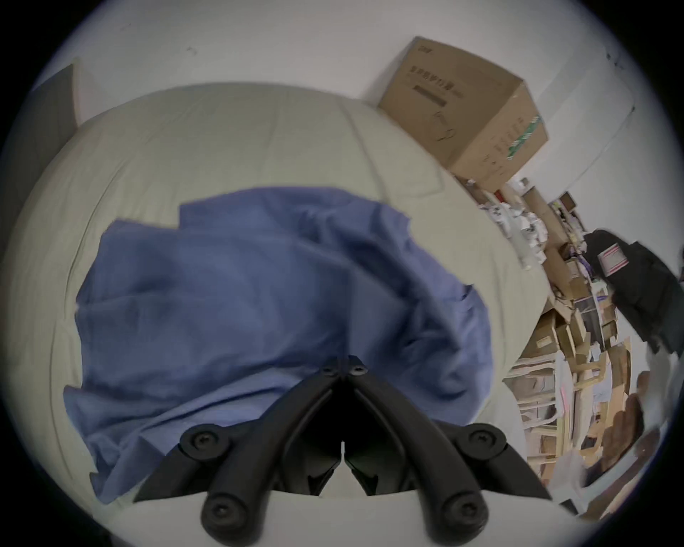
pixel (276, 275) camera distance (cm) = 19.2
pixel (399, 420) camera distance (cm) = 5.5
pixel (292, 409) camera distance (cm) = 6.1
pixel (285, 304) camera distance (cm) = 18.7
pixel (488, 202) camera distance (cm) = 66.9
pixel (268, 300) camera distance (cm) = 18.3
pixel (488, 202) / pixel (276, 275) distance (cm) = 87.6
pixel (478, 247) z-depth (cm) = 41.1
